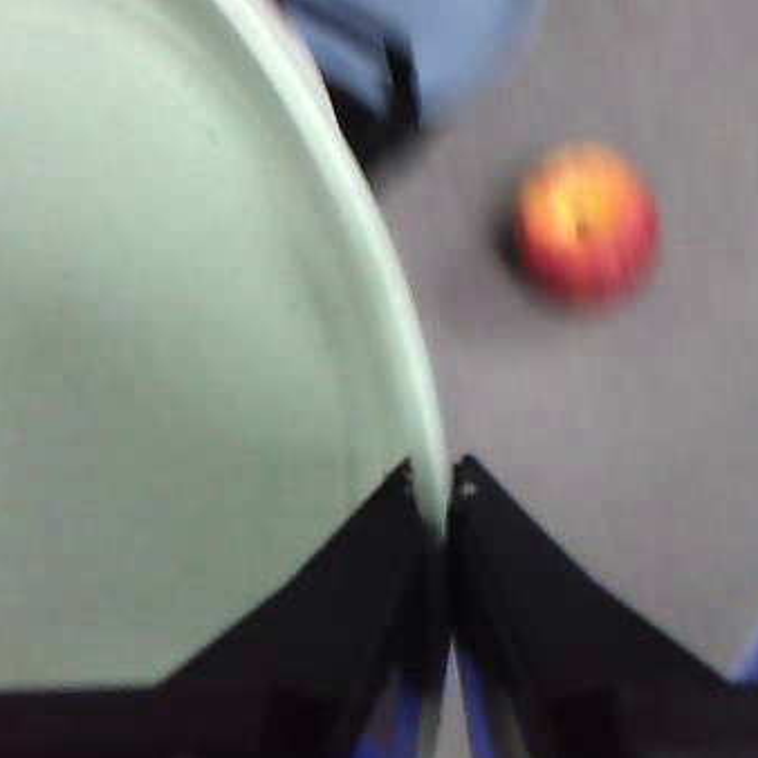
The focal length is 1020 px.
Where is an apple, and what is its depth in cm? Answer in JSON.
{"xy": [588, 223], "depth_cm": 48.6}
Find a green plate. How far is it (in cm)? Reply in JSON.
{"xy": [66, 339], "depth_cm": 17.1}
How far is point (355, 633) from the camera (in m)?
0.09
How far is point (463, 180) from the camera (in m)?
0.57
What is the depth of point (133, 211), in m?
0.16
